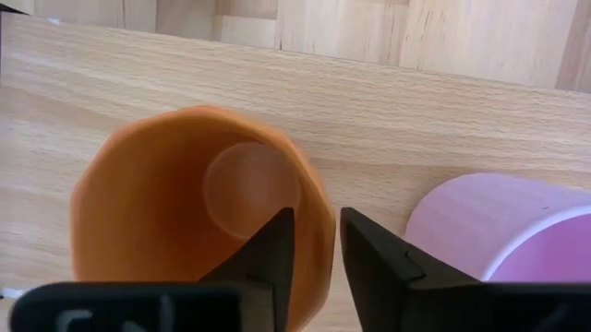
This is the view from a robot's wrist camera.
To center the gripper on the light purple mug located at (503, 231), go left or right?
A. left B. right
B

